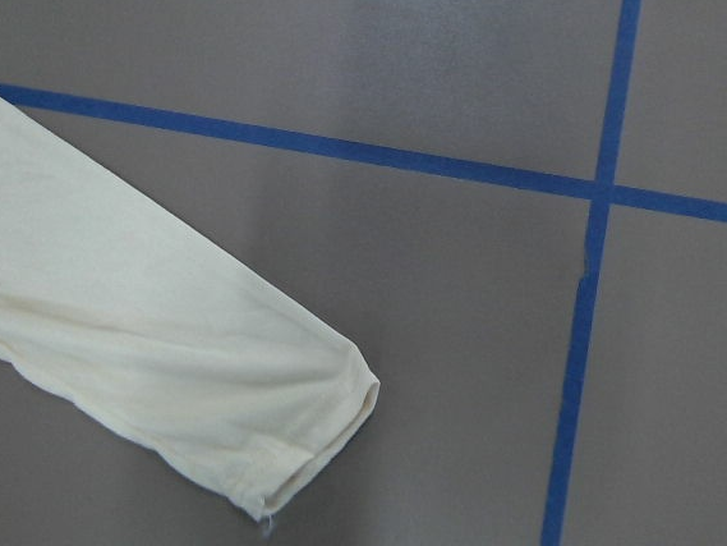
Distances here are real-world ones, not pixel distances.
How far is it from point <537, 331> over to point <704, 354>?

About 8.5 centimeters

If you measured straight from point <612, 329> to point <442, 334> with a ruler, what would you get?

About 8.7 centimeters

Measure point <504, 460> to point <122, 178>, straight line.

About 24.6 centimeters

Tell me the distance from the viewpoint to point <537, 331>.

About 30.3 centimeters

